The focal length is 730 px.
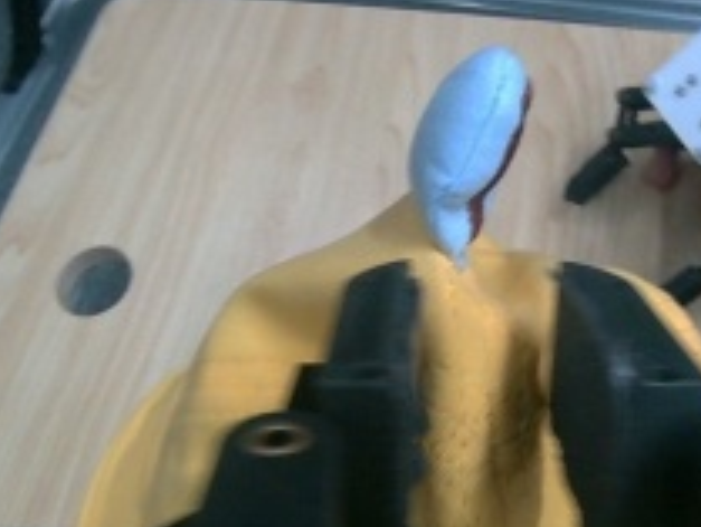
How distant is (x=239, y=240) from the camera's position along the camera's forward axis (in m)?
0.477

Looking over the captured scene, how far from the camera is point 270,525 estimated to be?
60mm

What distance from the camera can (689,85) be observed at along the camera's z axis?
0.325 metres

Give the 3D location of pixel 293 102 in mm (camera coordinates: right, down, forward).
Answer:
(-38, -112, 523)

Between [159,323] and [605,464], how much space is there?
408 millimetres

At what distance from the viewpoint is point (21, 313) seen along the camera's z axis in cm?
47.9

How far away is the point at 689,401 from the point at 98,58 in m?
0.574

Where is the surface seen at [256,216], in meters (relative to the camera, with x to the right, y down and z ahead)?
(-0.059, -0.030, 0.483)

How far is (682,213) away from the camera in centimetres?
43.5

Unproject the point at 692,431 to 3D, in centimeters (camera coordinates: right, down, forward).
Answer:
(3.6, 1.8, 7.3)

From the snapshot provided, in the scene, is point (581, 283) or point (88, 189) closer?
point (581, 283)

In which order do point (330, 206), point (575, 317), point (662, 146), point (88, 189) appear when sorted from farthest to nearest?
point (88, 189) → point (330, 206) → point (662, 146) → point (575, 317)

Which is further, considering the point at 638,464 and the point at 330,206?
the point at 330,206

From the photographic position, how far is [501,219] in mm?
453

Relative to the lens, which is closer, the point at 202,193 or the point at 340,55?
the point at 202,193

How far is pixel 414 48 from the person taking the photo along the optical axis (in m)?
0.529

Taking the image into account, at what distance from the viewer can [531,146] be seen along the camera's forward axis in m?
0.474

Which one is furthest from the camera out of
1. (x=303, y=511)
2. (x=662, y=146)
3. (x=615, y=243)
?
(x=615, y=243)

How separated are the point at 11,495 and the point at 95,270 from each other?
0.147 meters

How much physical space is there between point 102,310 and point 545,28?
0.359 m

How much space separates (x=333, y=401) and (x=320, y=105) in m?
0.458

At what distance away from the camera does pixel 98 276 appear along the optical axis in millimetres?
490

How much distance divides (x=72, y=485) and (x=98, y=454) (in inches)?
0.83
